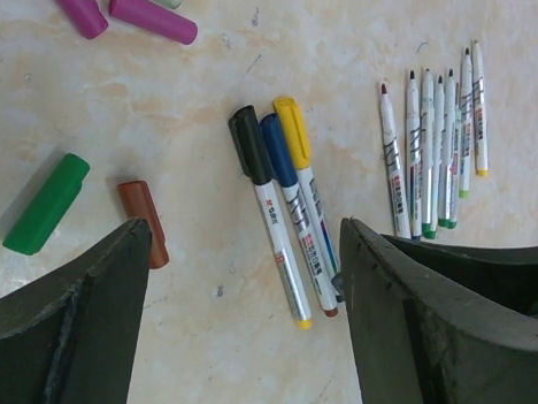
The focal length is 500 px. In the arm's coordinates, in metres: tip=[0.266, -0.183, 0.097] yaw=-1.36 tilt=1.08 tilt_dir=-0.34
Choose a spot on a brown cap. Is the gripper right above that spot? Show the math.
Brown cap: at (136, 195)
Going straight down, the gripper lands at: (104, 207)
Gap right in the picture ≈ 0.009 m
Gap up in the picture ≈ 0.006 m
Picture right, in the arm's axes = (cos(yaw), sin(yaw)) = (cos(-1.36), sin(-1.36)) = (0.209, -0.978)
Picture up, in the arm's axes = (-sin(yaw), cos(yaw)) = (0.978, 0.209)
Move = gap right × picture right + gap up × picture up = 0.009 × (0.209, -0.978) + 0.006 × (0.978, 0.209) = (0.008, -0.008) m
New position = tip + move = (0.266, -0.183) + (0.008, -0.008) = (0.274, -0.191) m
Distance to move = √(0.008² + (-0.008)²) = 0.011 m
Lined up (within 0.02 m)? 0.011 < 0.02, so yes
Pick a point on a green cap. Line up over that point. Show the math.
Green cap: at (44, 212)
Going straight down, the gripper lands at: (104, 207)
Gap right in the picture ≈ -0.029 m
Gap up in the picture ≈ 0.001 m
Picture right, in the arm's axes = (cos(yaw), sin(yaw)) = (cos(-1.36), sin(-1.36)) = (0.209, -0.978)
Picture up, in the arm's axes = (-sin(yaw), cos(yaw)) = (0.978, 0.209)
Move = gap right × picture right + gap up × picture up = -0.029 × (0.209, -0.978) + 0.001 × (0.978, 0.209) = (-0.005, 0.029) m
New position = tip + move = (0.266, -0.183) + (-0.005, 0.029) = (0.261, -0.154) m
Distance to move = √((-0.005)² + 0.029²) = 0.029 m
Lined up already (within 0.02 m)? 0.029 ≥ 0.02, so no
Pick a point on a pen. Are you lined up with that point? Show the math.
Pen: at (244, 128)
Going straight down, the gripper lands at: (104, 207)
Gap right in the picture ≈ 0.073 m
Gap up in the picture ≈ 0.036 m
Picture right, in the arm's axes = (cos(yaw), sin(yaw)) = (cos(-1.36), sin(-1.36)) = (0.209, -0.978)
Picture up, in the arm's axes = (-sin(yaw), cos(yaw)) = (0.978, 0.209)
Move = gap right × picture right + gap up × picture up = 0.073 × (0.209, -0.978) + 0.036 × (0.978, 0.209) = (0.050, -0.064) m
New position = tip + move = (0.266, -0.183) + (0.050, -0.064) = (0.316, -0.247) m
Distance to move = √(0.050² + (-0.064)²) = 0.081 m
Lined up (within 0.02 m)? 0.081 ≥ 0.02, so no
